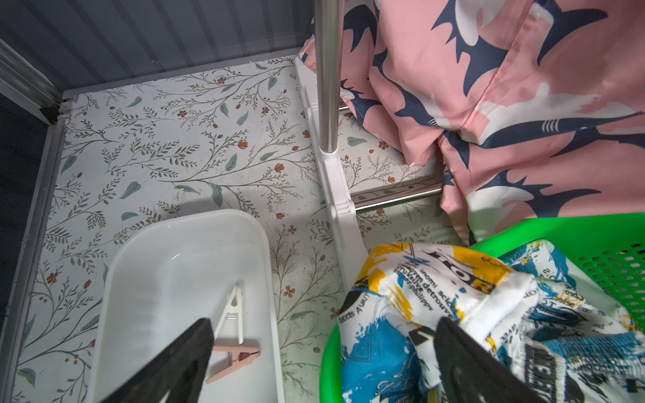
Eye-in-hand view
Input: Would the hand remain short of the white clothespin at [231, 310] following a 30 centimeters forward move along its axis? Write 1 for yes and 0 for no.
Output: 0
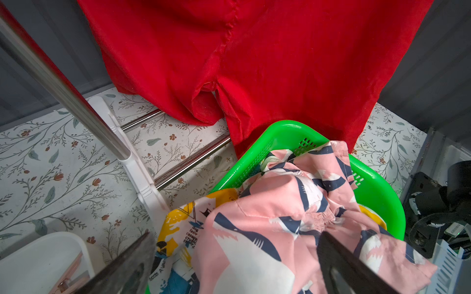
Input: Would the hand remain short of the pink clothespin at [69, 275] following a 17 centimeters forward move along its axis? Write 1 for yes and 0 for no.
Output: 0
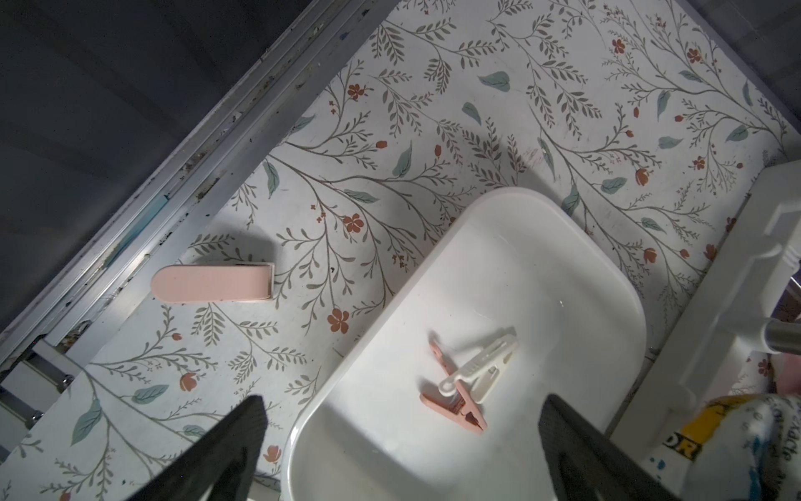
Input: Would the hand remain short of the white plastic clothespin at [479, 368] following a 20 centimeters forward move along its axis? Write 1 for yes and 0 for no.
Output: 0
